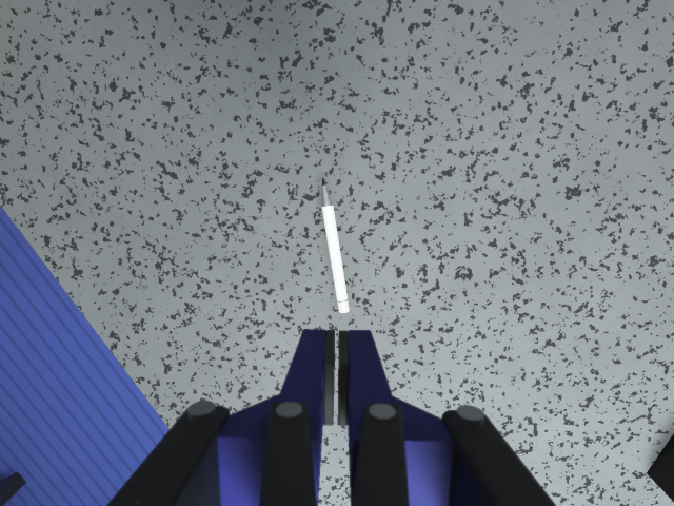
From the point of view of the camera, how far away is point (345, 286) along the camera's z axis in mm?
288

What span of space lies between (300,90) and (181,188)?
100mm

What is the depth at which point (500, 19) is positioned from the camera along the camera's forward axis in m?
0.251

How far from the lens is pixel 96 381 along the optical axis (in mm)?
1149

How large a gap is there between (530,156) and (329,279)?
0.151 m

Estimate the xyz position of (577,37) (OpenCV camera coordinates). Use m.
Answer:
(0.143, -0.128, 0.252)

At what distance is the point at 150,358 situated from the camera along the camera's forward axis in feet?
0.998

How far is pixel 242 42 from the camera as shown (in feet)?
0.848

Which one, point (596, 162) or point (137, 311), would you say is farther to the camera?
point (137, 311)

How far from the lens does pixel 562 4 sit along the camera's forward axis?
24.9cm

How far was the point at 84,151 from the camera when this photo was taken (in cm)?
27.5

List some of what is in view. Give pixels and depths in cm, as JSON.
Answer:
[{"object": "pen", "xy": [334, 251], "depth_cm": 27.6}]

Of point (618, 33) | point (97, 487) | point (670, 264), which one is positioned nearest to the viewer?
point (618, 33)

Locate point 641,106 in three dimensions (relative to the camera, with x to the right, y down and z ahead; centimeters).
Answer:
(18.6, -8.9, 25.9)

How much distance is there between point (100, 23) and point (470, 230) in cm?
26.4

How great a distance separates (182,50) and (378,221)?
16.1 cm

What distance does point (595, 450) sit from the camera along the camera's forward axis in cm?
30.7

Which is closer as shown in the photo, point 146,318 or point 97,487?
point 146,318
